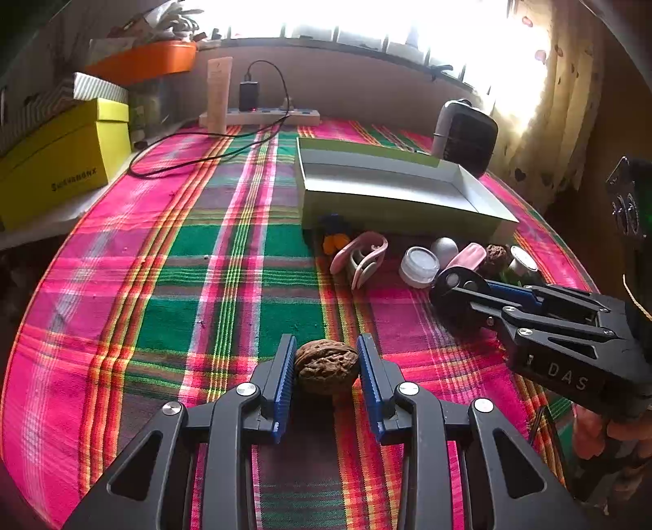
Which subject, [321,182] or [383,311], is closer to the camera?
[383,311]

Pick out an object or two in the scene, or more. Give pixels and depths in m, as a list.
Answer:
- brown walnut (326, 367): 0.100 m
- disc (452, 281): 0.157 m

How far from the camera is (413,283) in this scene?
0.17m

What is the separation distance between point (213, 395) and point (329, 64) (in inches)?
28.39

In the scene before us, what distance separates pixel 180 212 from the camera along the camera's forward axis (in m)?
0.20

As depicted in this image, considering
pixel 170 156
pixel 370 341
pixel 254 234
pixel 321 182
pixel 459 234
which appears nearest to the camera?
pixel 370 341

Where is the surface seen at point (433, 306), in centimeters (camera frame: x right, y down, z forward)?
(7.6, 2.1, 16.5)

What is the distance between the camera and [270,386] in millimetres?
80

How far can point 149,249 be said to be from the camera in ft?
0.53

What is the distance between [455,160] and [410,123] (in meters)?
0.36

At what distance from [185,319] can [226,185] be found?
16.4 cm

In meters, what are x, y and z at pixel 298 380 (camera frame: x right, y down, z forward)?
(-0.012, 0.045, 0.102)

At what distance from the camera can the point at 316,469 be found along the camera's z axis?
3.47 inches

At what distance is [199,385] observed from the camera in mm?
107

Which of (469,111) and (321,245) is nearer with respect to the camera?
(321,245)

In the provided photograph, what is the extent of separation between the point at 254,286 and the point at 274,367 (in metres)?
0.07

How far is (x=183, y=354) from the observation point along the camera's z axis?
116 millimetres

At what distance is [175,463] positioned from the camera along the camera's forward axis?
4.4 centimetres
